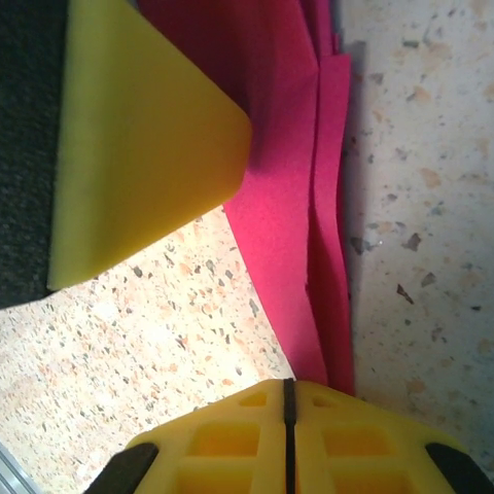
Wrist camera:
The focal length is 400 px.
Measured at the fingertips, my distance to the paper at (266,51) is 74 millimetres.
